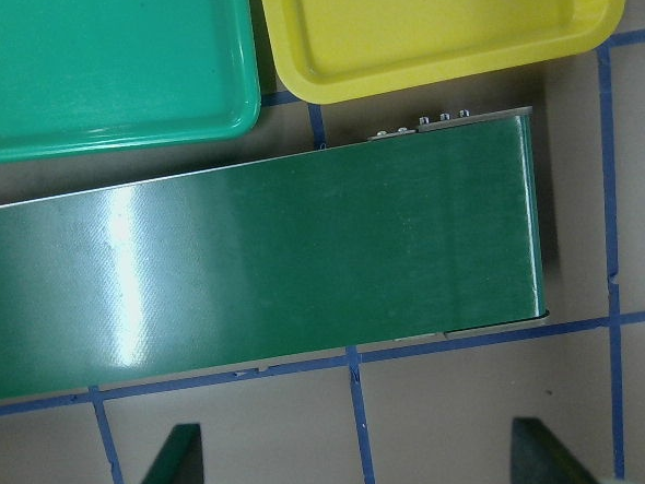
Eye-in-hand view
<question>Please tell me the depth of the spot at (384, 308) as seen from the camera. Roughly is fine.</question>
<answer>38 centimeters</answer>
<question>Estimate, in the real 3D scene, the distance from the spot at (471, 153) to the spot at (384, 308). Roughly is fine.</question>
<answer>13 centimeters</answer>
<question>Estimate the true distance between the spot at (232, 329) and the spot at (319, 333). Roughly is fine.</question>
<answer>7 centimeters</answer>
